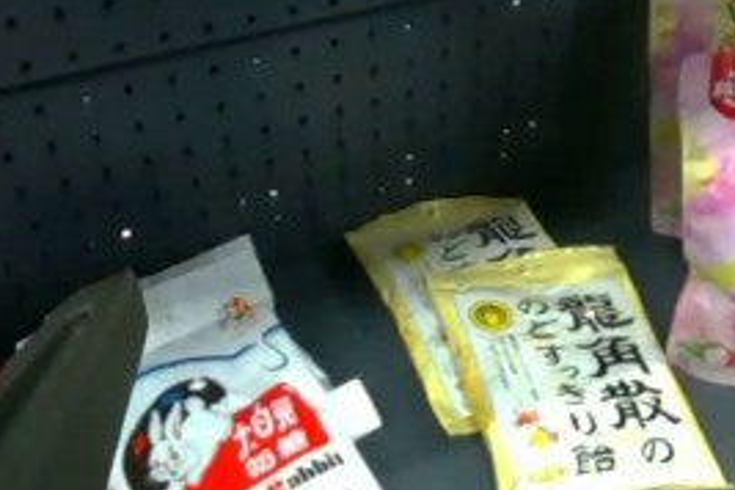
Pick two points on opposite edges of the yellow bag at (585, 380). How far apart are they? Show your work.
True size ~ 12.2 cm
Endpoints: (473, 414), (661, 358)
Size in pixels = sqrt((661 - 473)**2 + (414 - 358)**2) = 196 px
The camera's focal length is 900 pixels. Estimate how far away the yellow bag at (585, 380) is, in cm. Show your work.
Distance from the camera = focal length * true size / size in pixels = 900 * 12.2 / 196 = 56.0 cm
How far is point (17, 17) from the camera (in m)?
0.457
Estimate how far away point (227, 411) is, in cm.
48.1
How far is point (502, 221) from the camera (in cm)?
63.6
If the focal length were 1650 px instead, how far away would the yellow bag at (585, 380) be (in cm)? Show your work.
Distance from the camera = focal length * true size / size in pixels = 1650 * 12.2 / 196 = 102.7 cm
